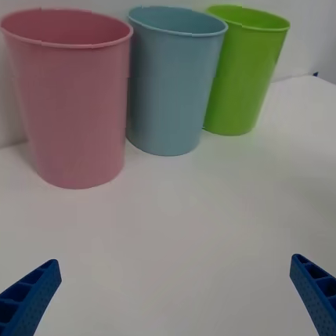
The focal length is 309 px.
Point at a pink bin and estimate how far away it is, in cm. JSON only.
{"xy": [70, 99], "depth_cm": 38.6}
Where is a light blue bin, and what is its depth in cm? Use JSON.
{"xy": [174, 84], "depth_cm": 48.8}
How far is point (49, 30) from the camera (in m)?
0.452
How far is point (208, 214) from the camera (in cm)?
47.5
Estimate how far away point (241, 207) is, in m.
0.496
